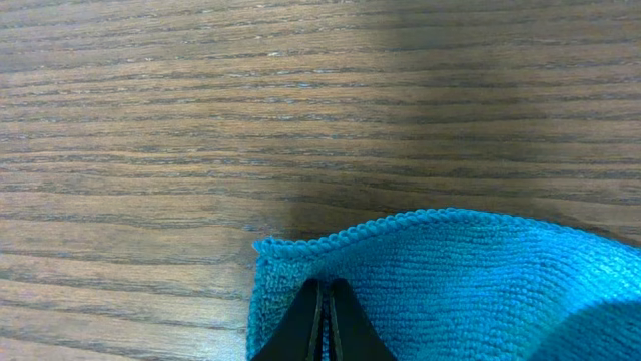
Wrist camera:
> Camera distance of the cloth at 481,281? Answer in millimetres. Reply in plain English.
The cloth at 481,281 is at a depth of 91 millimetres.
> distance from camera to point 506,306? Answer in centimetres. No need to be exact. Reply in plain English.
Measured from the camera, point 506,306 is 9 centimetres away.
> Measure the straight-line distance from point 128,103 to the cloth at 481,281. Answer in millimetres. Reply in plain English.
The estimated distance from the cloth at 481,281 to point 128,103 is 129 millimetres.
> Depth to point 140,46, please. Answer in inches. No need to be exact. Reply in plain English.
In camera coordinates, point 140,46 has a depth of 5 inches.
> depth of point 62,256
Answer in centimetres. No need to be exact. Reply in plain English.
Along the camera's viewing axis, point 62,256 is 11 centimetres out.
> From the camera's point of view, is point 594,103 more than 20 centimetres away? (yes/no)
No
